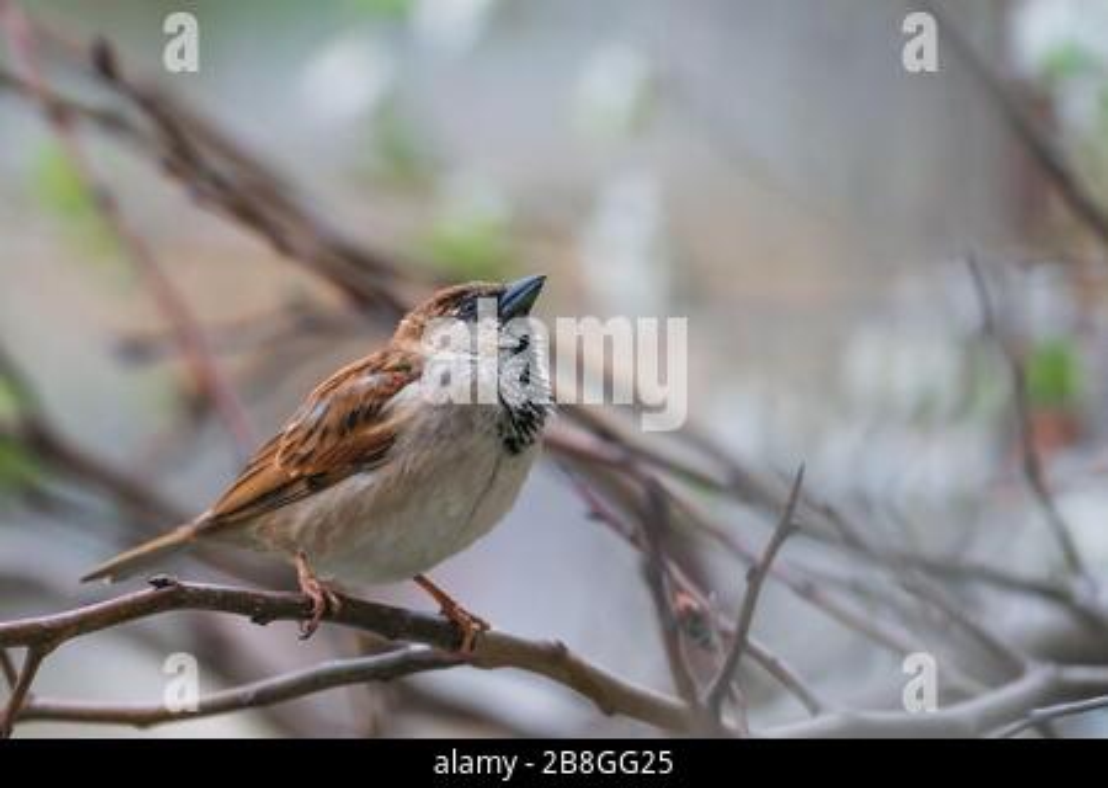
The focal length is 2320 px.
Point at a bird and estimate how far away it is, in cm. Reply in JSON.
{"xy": [387, 459], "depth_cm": 57.9}
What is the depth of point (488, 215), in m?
0.734
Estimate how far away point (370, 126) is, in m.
0.734
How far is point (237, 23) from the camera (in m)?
0.691
